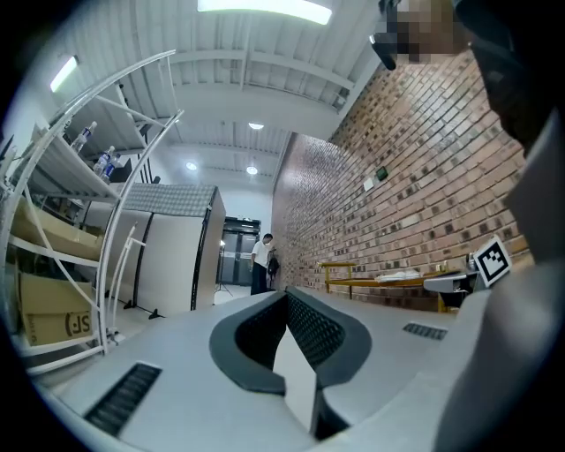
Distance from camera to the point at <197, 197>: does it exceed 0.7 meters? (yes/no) Yes.
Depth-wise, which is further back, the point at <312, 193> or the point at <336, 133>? The point at <312, 193>.
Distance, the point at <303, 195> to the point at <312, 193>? 0.47 meters.
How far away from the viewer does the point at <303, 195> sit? 2.58 meters.
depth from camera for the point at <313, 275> 1.75 meters.
